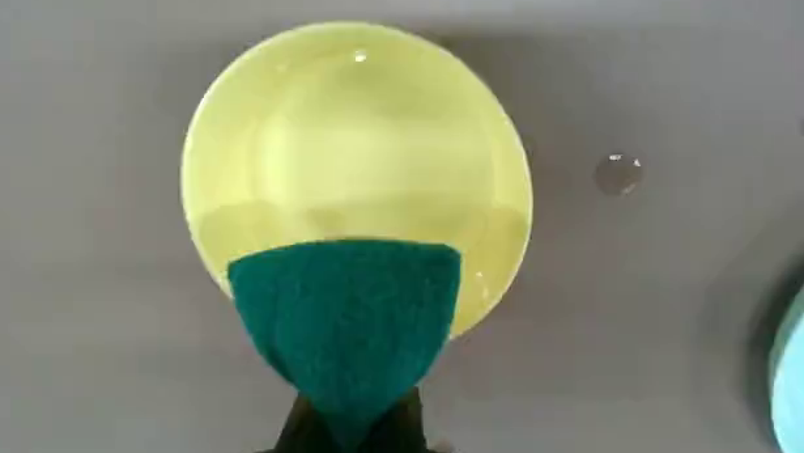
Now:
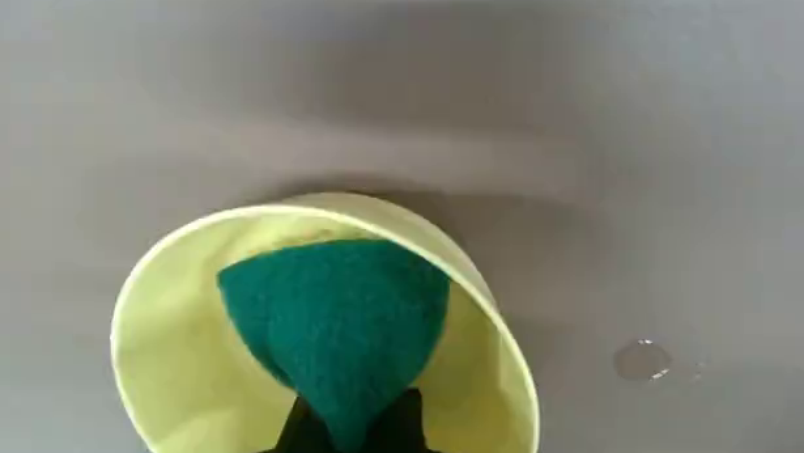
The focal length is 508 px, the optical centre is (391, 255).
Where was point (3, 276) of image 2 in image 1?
[68, 193]
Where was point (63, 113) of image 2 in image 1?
[114, 29]
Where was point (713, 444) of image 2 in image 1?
[681, 240]
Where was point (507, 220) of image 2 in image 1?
[487, 63]
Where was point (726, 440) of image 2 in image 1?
[691, 234]
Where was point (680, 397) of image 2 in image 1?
[648, 200]
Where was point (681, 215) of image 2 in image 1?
[623, 34]
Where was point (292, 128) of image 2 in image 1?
[305, 11]
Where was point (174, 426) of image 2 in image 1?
hidden
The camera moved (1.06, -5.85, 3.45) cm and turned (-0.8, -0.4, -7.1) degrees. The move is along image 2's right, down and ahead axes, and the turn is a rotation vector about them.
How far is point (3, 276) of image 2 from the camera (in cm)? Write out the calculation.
Match in image 1: (68, 193)
Lens distortion: small
Corrected for the turn = (68, 193) rotated by (0.8, 0.4, 7.1) degrees = (83, 147)
Shift in y = 147 − 276 = -129 px
Pixels from centre = 147 − 255 = -108 px
Depth = (focal length × move down − pixels from centre × move ahead) / shift = (508 × (-5.85) − (-108) × 3.45) / (-129) = (-2971.8 − (-372.6)) / (-129) = -2599.2 / (-129) = 20.1 cm
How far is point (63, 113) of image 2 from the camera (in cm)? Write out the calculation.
Match in image 1: (114, 29)
Lens distortion: small
Corrected for the turn = (114, 29) rotated by (0.8, 0.4, 7.1) degrees = (147, -11)
Shift in y = -11 − 113 = -124 px
Pixels from centre = -11 − 255 = -266 px
Depth = (focal length × move down − pixels from centre × move ahead) / shift = (508 × (-5.85) − (-266) × 3.45) / (-124) = (-2971.8 − (-917.7)) / (-124) = -2054.1 / (-124) = 16.6 cm
